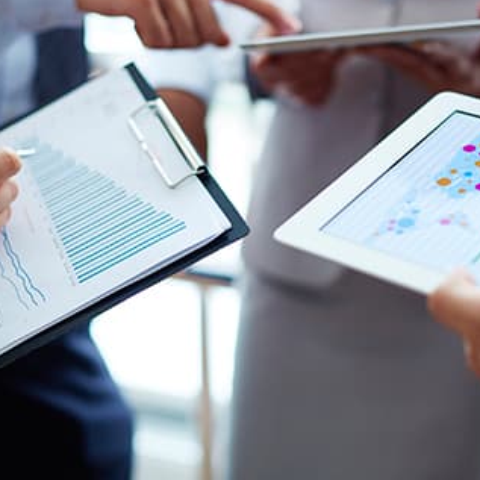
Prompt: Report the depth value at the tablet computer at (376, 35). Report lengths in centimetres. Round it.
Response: 107 cm

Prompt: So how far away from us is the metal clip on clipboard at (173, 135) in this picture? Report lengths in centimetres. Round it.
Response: 104 cm

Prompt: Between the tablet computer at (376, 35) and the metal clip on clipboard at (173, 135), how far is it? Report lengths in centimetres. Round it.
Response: 20 cm

